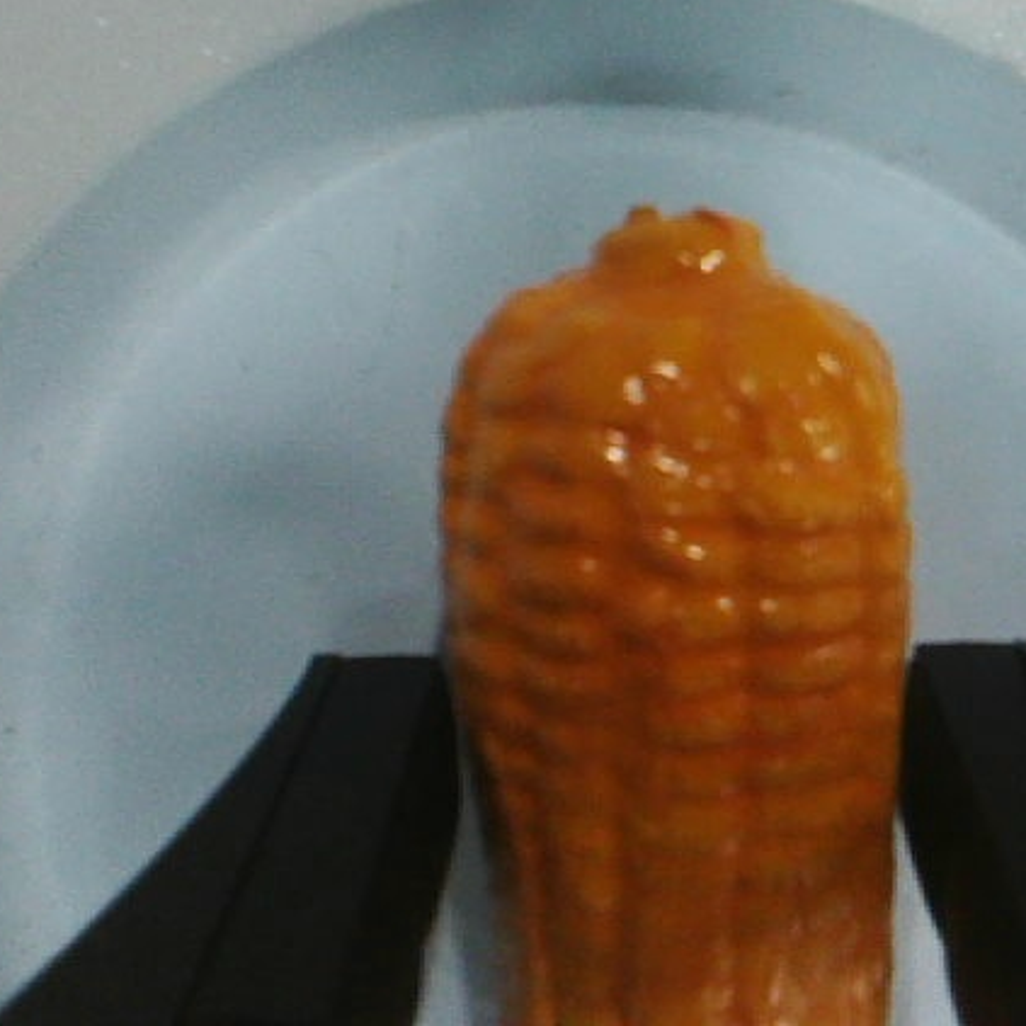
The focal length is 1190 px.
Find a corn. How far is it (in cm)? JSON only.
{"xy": [675, 527], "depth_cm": 10.4}
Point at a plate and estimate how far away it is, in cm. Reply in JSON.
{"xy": [163, 493], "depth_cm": 15.5}
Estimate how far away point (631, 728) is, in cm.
10.5
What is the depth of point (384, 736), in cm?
10.1
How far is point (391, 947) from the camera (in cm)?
9.1
